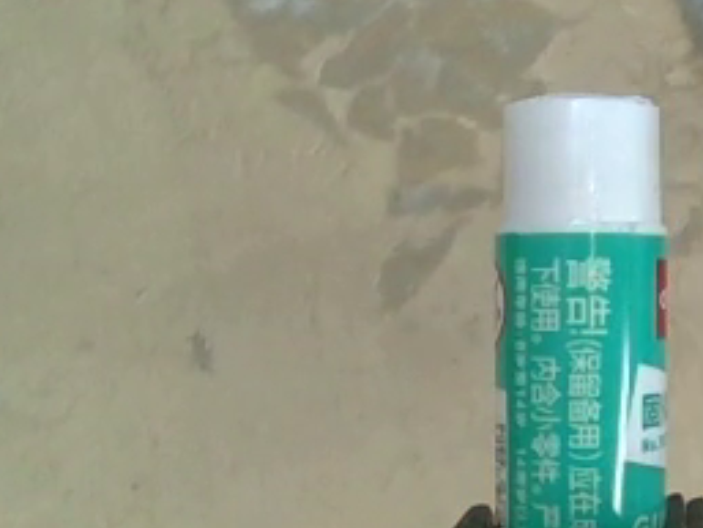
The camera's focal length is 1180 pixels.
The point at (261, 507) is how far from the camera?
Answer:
It's about 33.4 centimetres away.
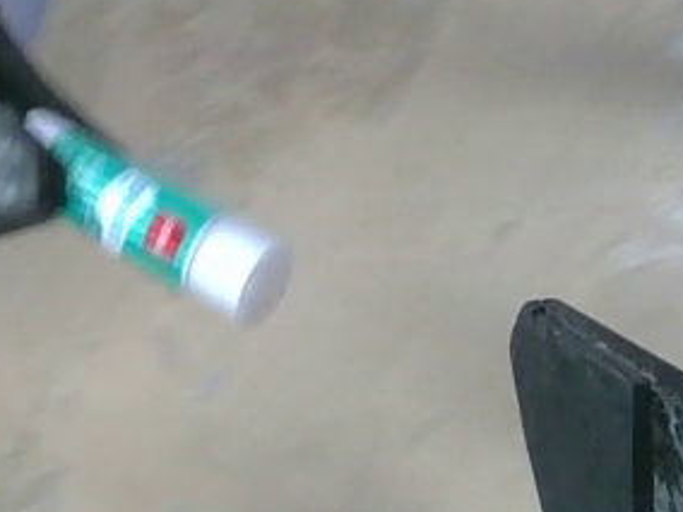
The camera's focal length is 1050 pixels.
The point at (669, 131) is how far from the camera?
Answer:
It's about 43.0 centimetres away.
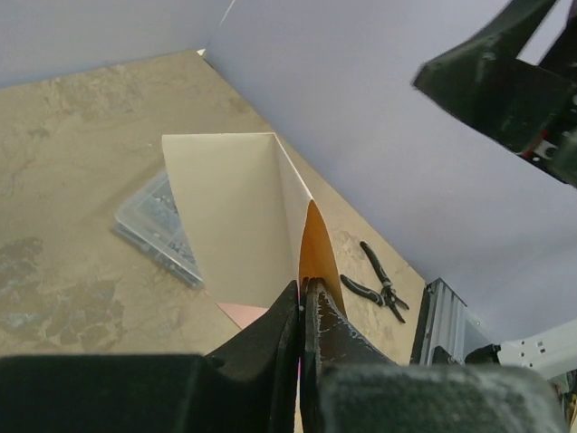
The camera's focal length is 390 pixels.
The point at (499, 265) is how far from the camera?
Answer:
It's about 80.7 centimetres away.
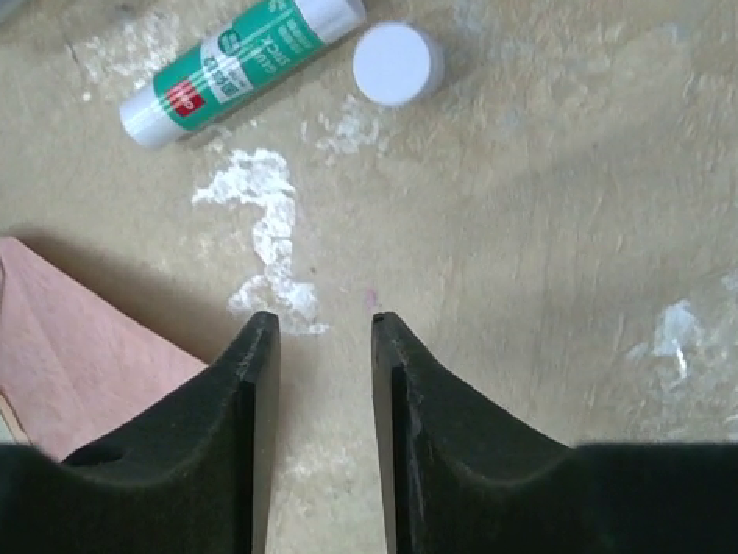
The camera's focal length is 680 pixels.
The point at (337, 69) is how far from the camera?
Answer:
It's about 18.8 centimetres away.
